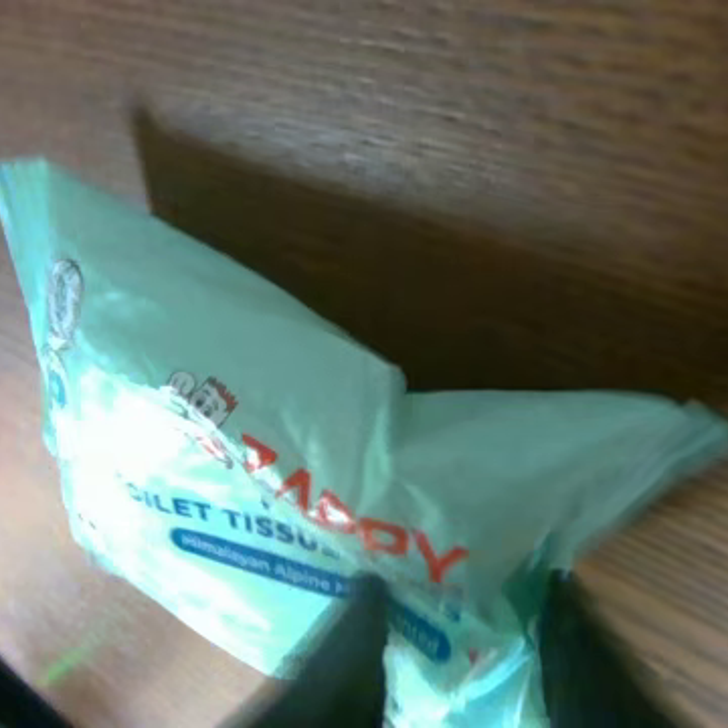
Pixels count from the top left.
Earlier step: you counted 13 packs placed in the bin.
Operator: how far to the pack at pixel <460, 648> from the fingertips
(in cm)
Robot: 1.0 cm.
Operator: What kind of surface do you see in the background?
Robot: It is a brown surface with a wood-grain look.
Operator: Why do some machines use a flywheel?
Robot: A flywheel stores rotational energy and helps keep the machine's speed steady.
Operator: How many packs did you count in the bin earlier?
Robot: 13 packs
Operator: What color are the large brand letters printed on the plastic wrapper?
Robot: The large brand letters are red.
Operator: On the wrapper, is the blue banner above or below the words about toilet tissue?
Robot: Below the words
